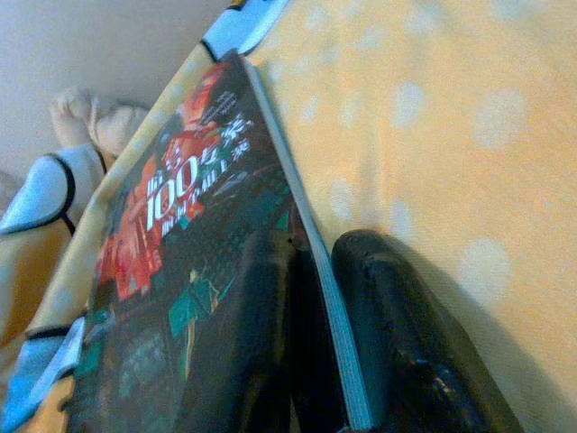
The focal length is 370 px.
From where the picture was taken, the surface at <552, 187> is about 7 centimeters away.
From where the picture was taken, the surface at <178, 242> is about 15 centimeters away.
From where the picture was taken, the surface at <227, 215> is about 13 centimeters away.
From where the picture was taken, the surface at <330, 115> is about 12 centimeters away.
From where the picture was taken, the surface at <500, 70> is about 9 centimeters away.
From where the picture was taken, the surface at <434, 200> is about 9 centimeters away.
